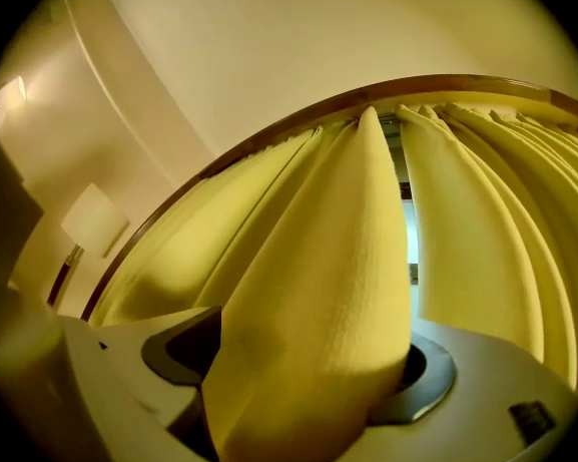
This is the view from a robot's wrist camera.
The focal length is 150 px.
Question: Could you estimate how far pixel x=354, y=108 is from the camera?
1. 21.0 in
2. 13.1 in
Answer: 1

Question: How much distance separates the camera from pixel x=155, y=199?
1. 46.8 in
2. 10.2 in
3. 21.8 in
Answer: 1

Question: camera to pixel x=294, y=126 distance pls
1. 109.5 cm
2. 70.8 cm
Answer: 2

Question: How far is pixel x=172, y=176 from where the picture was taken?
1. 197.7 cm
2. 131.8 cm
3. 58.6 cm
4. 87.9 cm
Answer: 2

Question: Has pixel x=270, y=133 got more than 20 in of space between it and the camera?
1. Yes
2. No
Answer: 1

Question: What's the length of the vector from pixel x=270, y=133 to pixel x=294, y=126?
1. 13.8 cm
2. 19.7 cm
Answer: 1

